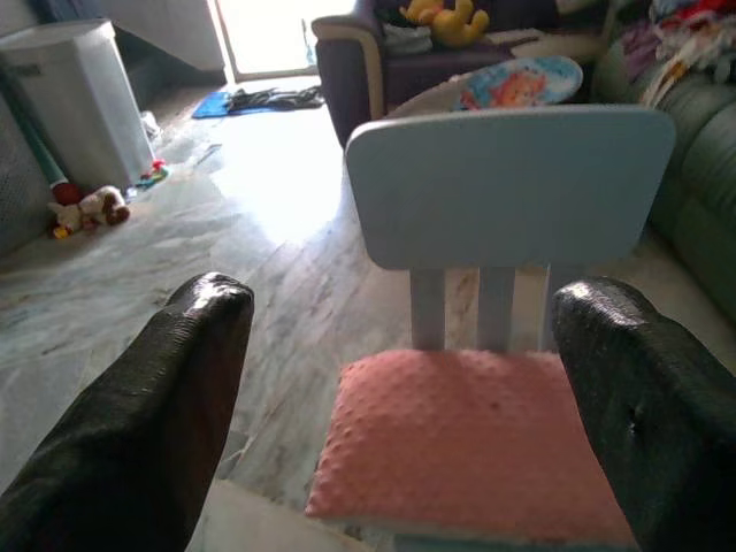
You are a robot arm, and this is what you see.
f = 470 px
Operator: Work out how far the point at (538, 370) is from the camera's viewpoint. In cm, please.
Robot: 58.0 centimetres.
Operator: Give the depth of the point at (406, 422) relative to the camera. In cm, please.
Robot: 53.4 centimetres.
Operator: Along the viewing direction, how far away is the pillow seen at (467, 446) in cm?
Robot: 50.8 centimetres.
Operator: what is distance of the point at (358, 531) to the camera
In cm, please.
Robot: 80.8 centimetres.
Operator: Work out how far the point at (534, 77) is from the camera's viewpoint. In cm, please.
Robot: 147.1 centimetres.
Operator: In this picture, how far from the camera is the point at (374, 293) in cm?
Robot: 124.4 centimetres.
